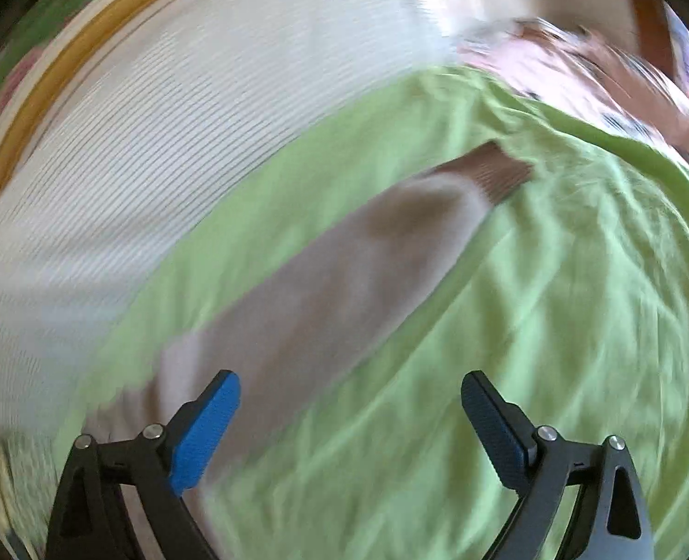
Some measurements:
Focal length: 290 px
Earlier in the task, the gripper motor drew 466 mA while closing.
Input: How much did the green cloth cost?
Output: Can't tell from the photo.
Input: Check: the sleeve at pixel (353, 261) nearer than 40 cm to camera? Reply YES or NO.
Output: YES
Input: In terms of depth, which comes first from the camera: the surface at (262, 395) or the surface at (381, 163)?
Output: surface at (262, 395)
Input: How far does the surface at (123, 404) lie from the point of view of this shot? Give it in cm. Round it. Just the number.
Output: 28
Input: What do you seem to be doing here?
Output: I seem to be handling a piece of clothing laid out on a green cloth, perhaps to fold it.
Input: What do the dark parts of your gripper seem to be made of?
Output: Probably plastic.
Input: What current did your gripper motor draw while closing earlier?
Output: 466 mA.
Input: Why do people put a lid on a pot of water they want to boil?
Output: The lid keeps heat in, so the water boils sooner.
